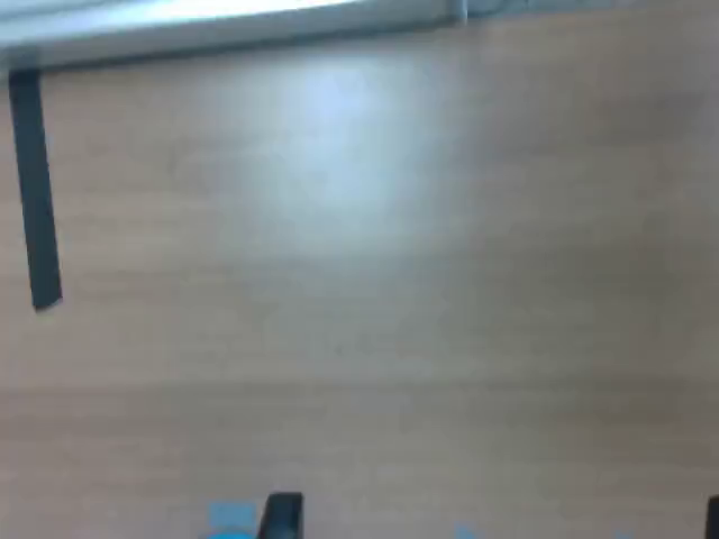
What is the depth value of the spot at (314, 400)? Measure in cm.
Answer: 45.2 cm
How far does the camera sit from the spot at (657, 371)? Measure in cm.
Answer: 41.1 cm
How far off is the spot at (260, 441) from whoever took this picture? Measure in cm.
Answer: 46.1 cm
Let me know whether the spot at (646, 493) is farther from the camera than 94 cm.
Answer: no
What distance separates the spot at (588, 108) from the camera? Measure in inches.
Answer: 15.9 in
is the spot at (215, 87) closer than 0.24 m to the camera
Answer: no
